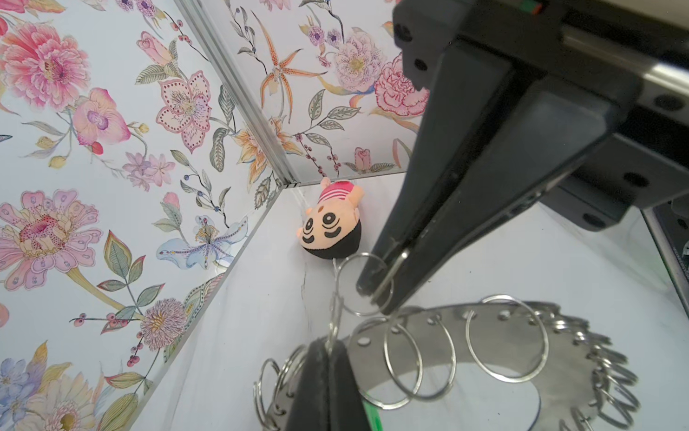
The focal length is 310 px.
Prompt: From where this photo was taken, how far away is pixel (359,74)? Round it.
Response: 66 cm

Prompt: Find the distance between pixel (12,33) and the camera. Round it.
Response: 43 cm

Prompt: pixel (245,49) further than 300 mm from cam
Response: Yes

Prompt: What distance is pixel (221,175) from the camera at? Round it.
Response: 76 cm

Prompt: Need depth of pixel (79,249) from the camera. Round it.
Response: 51 cm

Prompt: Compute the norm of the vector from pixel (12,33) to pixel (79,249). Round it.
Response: 33 cm

